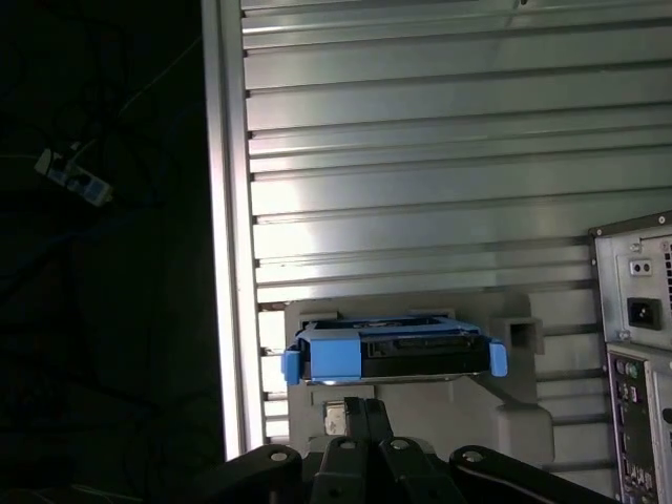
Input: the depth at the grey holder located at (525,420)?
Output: Depth: 22.3 centimetres.
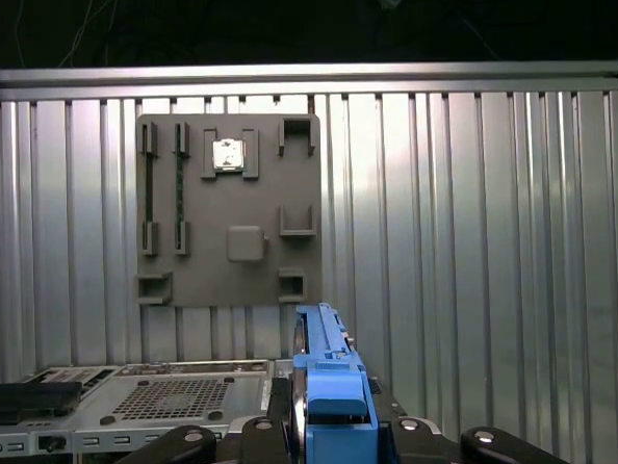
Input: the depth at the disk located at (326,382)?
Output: Depth: 11.9 centimetres.
